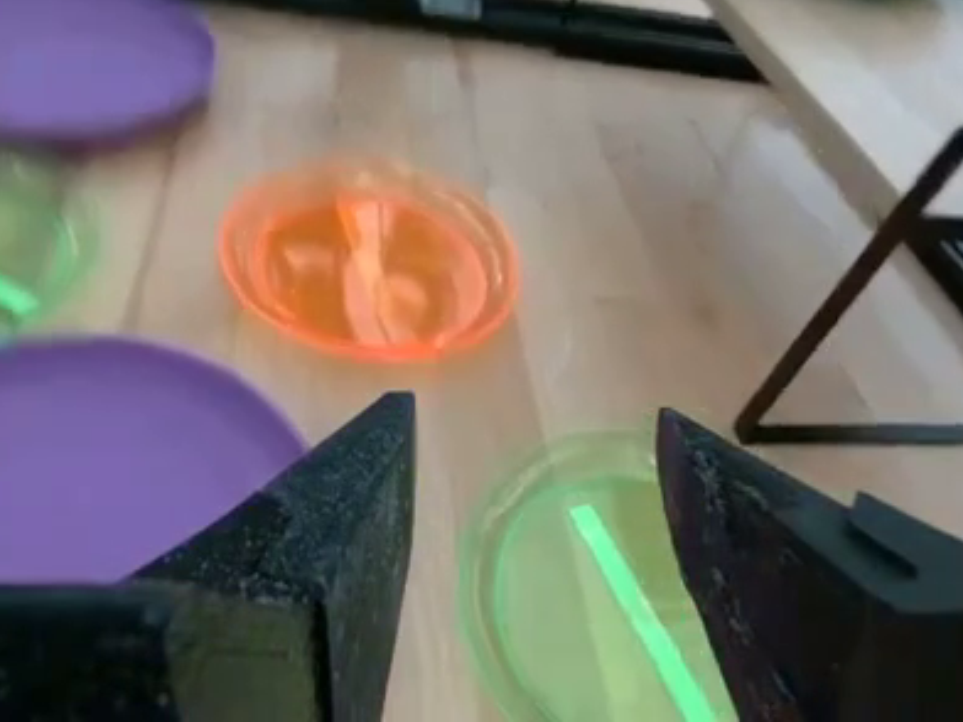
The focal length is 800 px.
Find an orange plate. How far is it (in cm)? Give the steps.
Location: (364, 251)
Opposite edges: (222, 262), (514, 262)
Span in the image = 514 - 222 = 292 px
Actual span ≈ 15.4 cm
Depth = focal length · actual span / span in the image = 800 · 15.4 / 292 = 42.2 cm
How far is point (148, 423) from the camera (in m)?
0.311
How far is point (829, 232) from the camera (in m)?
0.532
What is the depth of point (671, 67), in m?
0.675
